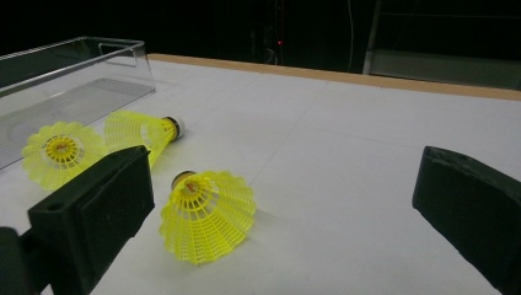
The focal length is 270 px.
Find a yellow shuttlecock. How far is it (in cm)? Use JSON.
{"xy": [209, 210], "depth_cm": 20.6}
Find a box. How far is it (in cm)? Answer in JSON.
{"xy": [69, 80], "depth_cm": 31.6}
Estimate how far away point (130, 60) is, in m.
0.381
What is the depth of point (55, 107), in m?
0.311
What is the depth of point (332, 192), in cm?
22.6
